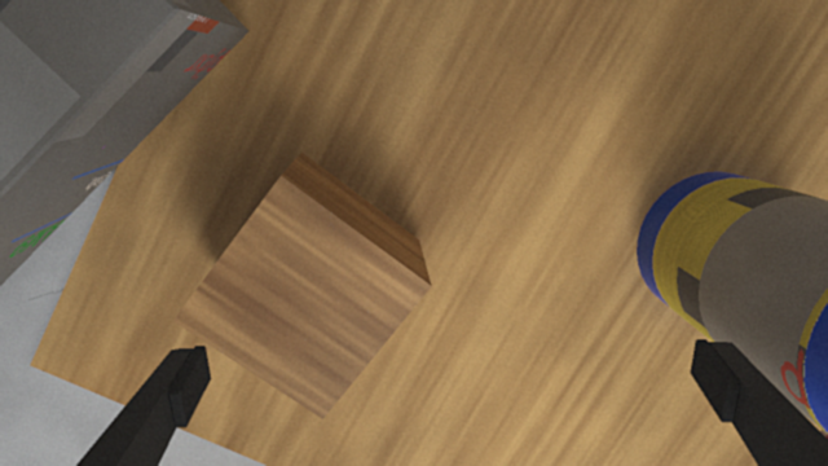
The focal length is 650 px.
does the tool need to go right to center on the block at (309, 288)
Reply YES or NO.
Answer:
NO
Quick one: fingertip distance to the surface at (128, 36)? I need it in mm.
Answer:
99 millimeters
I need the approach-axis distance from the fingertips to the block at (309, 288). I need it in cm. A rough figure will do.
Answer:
5 centimeters
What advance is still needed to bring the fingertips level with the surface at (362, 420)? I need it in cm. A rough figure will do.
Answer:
9 centimeters
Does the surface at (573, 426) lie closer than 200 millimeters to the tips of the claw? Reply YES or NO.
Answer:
YES
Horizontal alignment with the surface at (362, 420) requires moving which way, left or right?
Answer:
left
